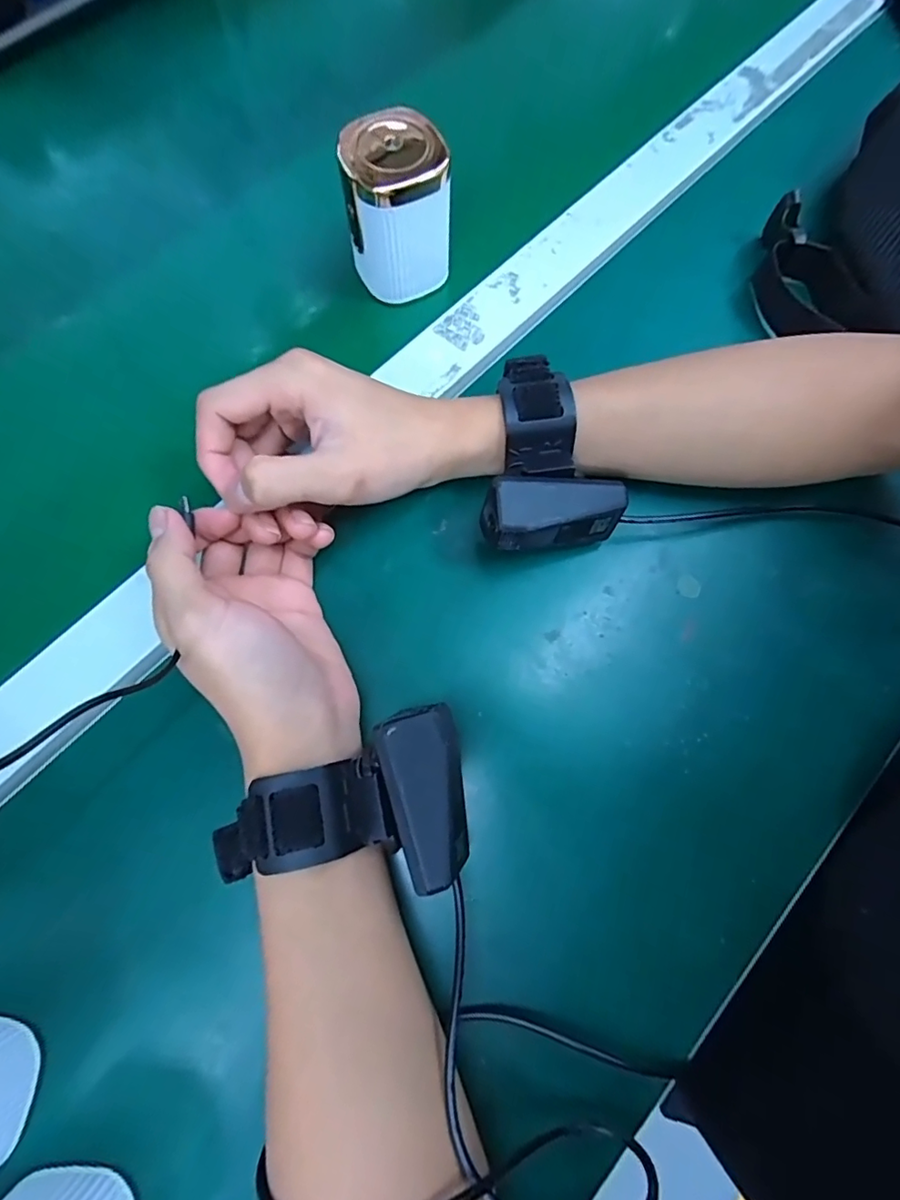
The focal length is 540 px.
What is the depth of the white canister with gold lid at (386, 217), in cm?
30.4
